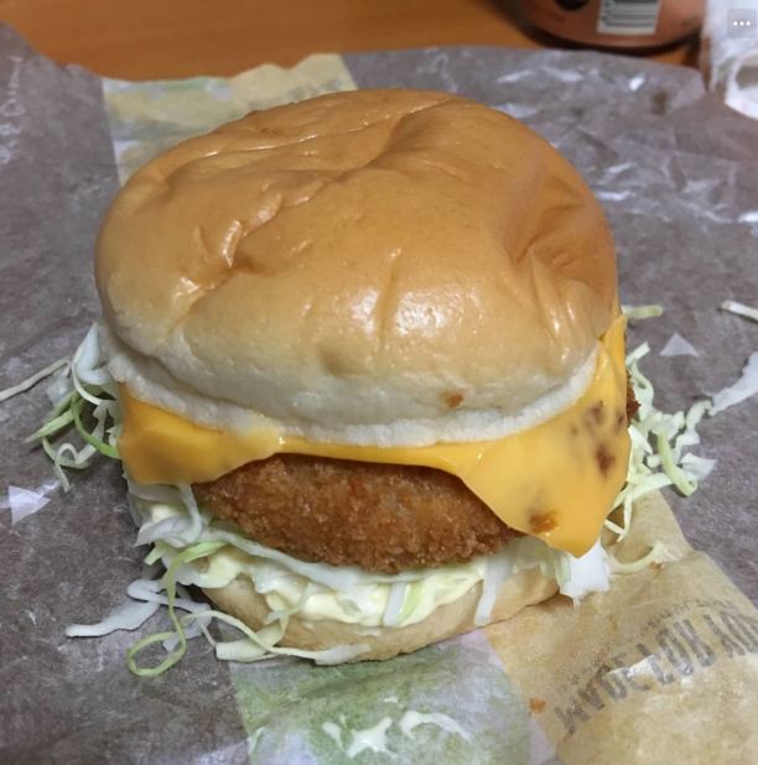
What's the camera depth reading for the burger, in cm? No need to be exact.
Close to 21 centimetres.
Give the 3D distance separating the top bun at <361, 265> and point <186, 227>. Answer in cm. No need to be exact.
About 4 centimetres apart.
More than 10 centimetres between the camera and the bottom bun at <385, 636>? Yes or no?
yes
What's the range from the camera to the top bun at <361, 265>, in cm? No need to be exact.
Around 22 centimetres.
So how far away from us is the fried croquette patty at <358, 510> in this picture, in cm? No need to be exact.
Roughly 23 centimetres from the viewpoint.
